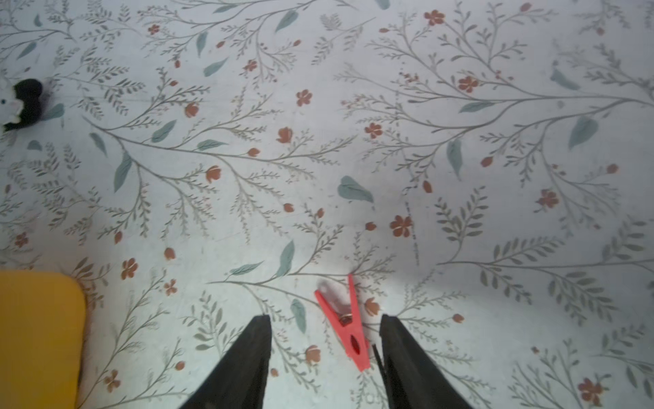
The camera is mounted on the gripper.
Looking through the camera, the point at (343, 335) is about 6.2 inches away.
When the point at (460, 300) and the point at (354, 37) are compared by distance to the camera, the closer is the point at (460, 300).
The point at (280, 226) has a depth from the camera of 7.6 inches.
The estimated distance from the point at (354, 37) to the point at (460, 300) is 9.4 inches.
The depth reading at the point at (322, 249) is 7.2 inches.
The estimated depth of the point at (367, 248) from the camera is 7.0 inches.
